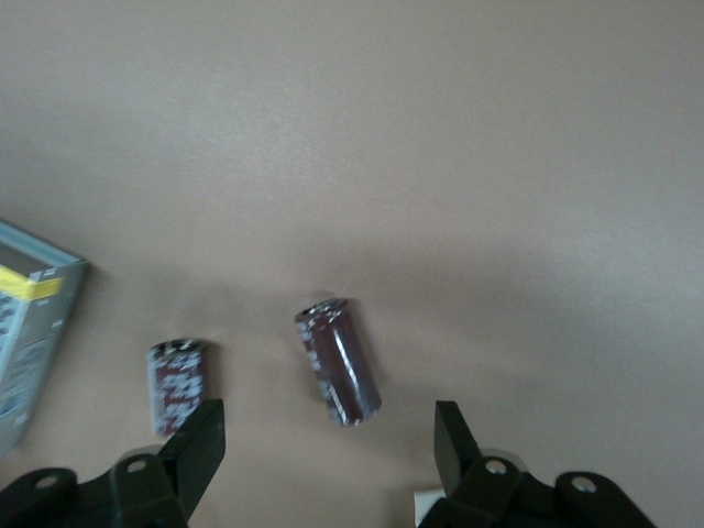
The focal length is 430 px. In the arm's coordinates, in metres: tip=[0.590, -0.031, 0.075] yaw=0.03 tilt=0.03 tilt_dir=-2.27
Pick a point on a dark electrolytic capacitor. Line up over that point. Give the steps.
Dark electrolytic capacitor: at (326, 325)
Spot straight below the gripper: (337, 376)
Gap right in the image ≈ -0.006 m
Gap up in the image ≈ 0.027 m
Image right, in the arm's axes = (cos(yaw), sin(yaw)) = (cos(0.03), sin(0.03)) = (1.000, 0.030)
Image up, in the arm's axes = (-sin(yaw), cos(yaw)) = (-0.030, 1.000)
Move = gap right × image right + gap up × image up = -0.006 × (1.000, 0.030) + 0.027 × (-0.030, 1.000) = (-0.007, 0.027) m
New position = tip + move = (0.590, -0.031) + (-0.007, 0.027) = (0.583, -0.004) m
Distance to move = √((-0.007)² + 0.027²) = 0.028 m
Lined up before moving (within 0.02 m)? 0.028 ≥ 0.02, so no
